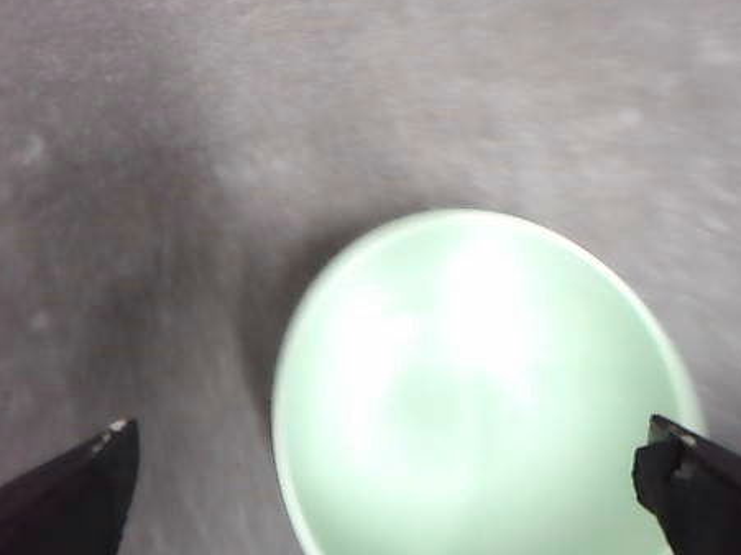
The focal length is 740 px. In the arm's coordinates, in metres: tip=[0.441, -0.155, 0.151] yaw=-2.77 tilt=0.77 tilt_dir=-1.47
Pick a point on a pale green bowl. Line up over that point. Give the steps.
Pale green bowl: pixel (474, 375)
Spot straight below the gripper: (316, 501)
Offset right in the picture ≈ 0.066 m
Offset up in the picture ≈ 0.054 m
Picture right, in the arm's axes = (cos(yaw), sin(yaw)) = (cos(-2.77), sin(-2.77)) = (-0.932, -0.363)
Picture up, in the arm's axes = (-sin(yaw), cos(yaw)) = (0.363, -0.932)
Move = offset right × picture right + offset up × picture up = 0.066 × (-0.932, -0.363) + 0.054 × (0.363, -0.932) = (-0.042, -0.074) m
Target = tip + move = (0.441, -0.155) + (-0.042, -0.074) = (0.399, -0.229) m
Distance to move = √((-0.042)² + (-0.074)²) = 0.085 m
Lined up to begin with (within 0.02 m)? 0.085 ≥ 0.02, so no
